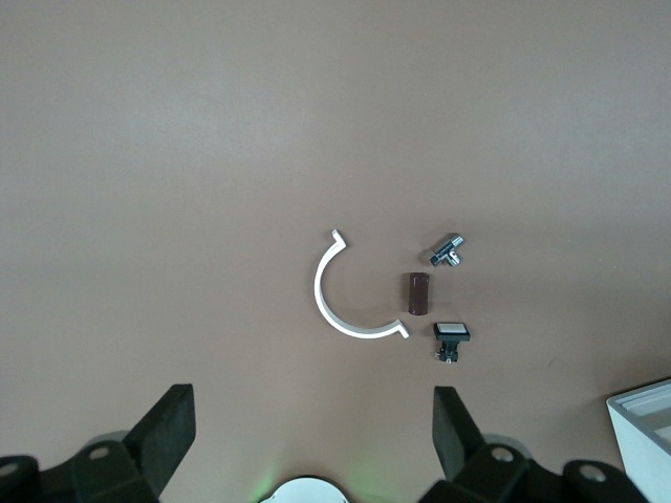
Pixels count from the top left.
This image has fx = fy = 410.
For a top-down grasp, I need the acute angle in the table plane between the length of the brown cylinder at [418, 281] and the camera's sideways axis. 88 deg.
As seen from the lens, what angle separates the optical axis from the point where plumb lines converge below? 12 deg.
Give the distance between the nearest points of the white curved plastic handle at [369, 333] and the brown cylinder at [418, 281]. 0.8in.
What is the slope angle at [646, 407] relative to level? 4 deg.
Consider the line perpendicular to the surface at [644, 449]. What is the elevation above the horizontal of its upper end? 3 deg.
